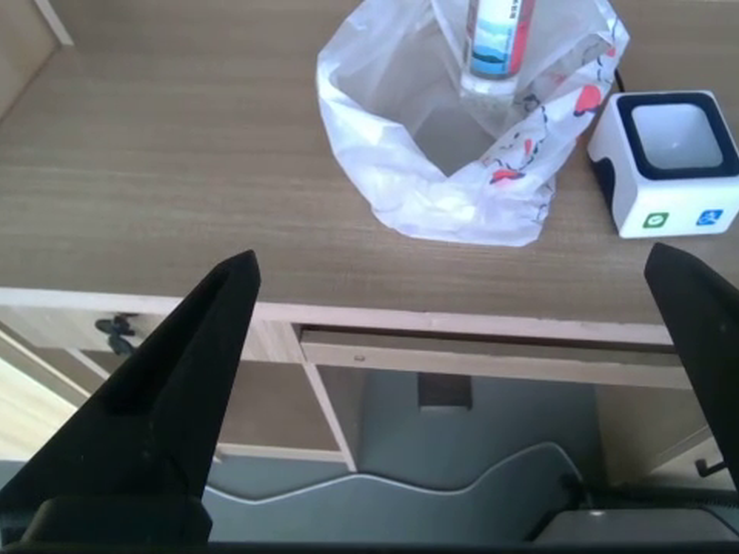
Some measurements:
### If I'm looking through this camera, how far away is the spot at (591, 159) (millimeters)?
The spot at (591, 159) sits about 451 mm away.

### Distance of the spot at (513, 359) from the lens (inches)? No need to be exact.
It's about 19 in away.

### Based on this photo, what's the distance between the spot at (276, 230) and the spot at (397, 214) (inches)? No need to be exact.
Around 4 in, point to point.

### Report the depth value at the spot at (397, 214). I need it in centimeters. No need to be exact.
It's 40 cm away.

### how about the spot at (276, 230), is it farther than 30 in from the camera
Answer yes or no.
No.

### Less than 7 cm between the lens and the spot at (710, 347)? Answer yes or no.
No.

